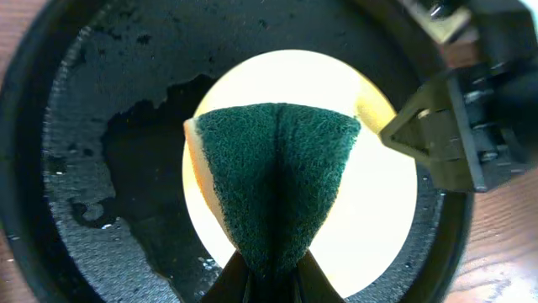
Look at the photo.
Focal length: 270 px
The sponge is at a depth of 8.4 centimeters.
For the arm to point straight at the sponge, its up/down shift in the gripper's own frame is 3.6 centimeters up.
